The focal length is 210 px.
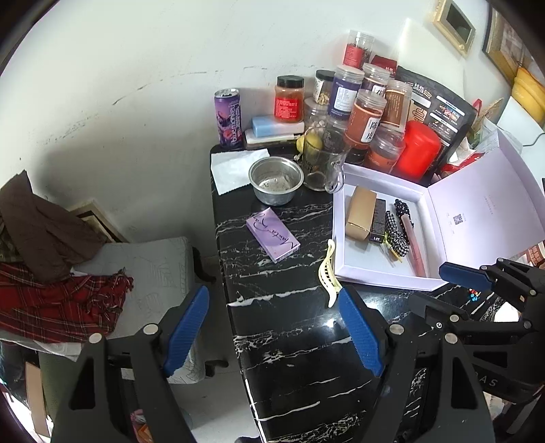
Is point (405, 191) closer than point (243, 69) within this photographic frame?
No

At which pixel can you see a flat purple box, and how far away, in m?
(273, 234), 0.341 m

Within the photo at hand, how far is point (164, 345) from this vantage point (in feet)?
0.213

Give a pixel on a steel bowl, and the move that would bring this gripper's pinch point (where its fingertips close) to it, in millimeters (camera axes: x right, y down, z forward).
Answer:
(276, 179), offset (9, -138, 285)

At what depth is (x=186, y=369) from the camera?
17.78 inches

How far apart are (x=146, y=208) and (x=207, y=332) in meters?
0.659

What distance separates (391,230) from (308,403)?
327 mm

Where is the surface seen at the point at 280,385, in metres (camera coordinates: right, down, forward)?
(0.012, 0.217, 0.234)

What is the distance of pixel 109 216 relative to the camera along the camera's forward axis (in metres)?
0.586

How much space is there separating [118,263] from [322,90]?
798mm

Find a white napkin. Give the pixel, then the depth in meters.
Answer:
(231, 167), 0.420 meters

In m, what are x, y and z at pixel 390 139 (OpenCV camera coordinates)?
(0.248, -0.190, 0.359)

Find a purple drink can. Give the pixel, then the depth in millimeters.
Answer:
(229, 117), 398 millimeters

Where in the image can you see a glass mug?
(320, 159)

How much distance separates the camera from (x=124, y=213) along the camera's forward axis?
601 millimetres

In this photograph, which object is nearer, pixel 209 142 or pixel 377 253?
pixel 377 253

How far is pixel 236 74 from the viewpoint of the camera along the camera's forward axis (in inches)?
13.98

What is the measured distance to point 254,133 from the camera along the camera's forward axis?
1.453ft

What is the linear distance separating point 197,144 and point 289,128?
0.782 feet

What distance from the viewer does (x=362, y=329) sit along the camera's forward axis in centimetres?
8.1

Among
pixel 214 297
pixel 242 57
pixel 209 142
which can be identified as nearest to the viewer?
pixel 242 57

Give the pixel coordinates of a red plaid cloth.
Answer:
(57,303)

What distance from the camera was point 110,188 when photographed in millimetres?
498
